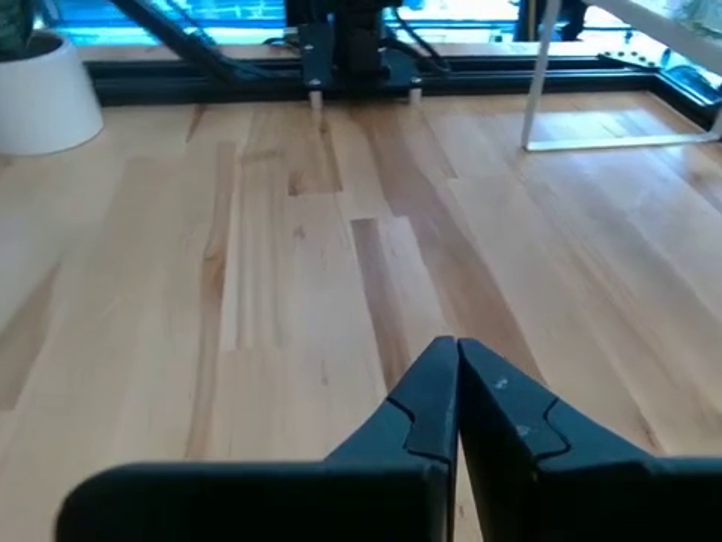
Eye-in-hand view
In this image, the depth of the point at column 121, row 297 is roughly 31.6 centimeters.
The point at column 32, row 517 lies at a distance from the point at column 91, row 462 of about 2.7 centimeters.
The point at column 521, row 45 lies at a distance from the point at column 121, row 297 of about 57.8 centimeters.
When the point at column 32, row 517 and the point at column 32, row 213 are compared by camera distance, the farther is the point at column 32, row 213.
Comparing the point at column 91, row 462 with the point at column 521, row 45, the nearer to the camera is the point at column 91, row 462.
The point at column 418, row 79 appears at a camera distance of 52.0 centimeters.
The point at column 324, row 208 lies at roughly 38.6 centimeters from the camera.
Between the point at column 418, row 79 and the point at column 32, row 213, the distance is 36.9 centimeters.
